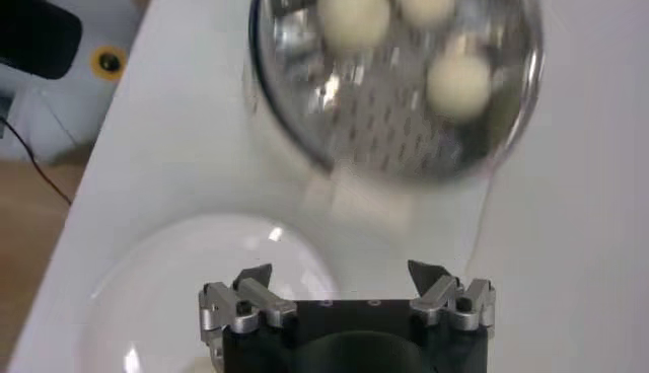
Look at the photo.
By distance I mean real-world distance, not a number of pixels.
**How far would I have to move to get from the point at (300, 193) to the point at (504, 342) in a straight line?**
37.7 centimetres

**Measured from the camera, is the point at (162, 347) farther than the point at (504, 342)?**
no

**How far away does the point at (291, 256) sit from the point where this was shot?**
45.6 centimetres

